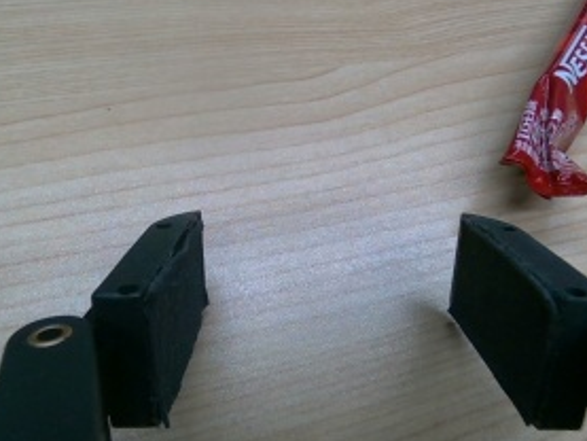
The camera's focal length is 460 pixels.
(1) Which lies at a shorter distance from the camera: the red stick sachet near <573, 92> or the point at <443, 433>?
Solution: The point at <443, 433>
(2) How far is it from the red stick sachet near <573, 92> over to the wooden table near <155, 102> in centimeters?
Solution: 12.1 cm
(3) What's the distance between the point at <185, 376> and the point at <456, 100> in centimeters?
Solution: 11.5 cm
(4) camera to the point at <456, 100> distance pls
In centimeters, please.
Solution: 14.8 cm
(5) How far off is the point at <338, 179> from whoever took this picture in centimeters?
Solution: 12.9 cm
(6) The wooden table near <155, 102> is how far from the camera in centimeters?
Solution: 13.9 cm
